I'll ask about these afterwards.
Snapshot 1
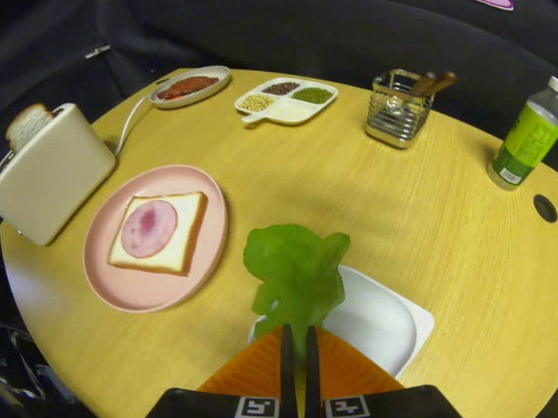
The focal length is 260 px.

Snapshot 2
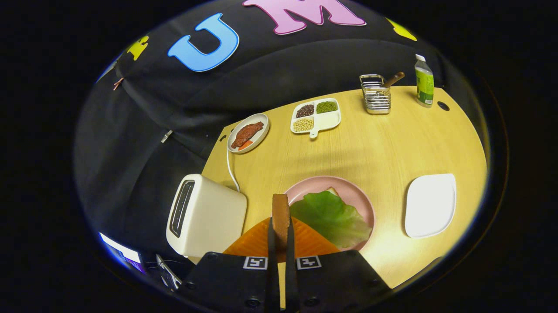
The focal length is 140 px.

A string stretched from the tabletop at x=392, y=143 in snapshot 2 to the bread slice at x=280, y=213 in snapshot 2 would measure 30cm.
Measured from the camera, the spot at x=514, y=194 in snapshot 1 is 25cm away.
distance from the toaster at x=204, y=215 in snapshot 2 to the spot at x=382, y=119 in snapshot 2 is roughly 50cm
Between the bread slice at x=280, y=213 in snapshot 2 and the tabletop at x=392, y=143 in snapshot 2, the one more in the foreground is the bread slice.
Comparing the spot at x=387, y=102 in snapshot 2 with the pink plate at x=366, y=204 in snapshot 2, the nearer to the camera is the pink plate at x=366, y=204 in snapshot 2.
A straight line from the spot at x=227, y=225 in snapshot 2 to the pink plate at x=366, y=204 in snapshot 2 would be 29cm long.
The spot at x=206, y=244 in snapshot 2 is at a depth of 21cm.
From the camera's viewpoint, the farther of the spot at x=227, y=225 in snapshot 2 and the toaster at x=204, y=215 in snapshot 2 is the spot at x=227, y=225 in snapshot 2.
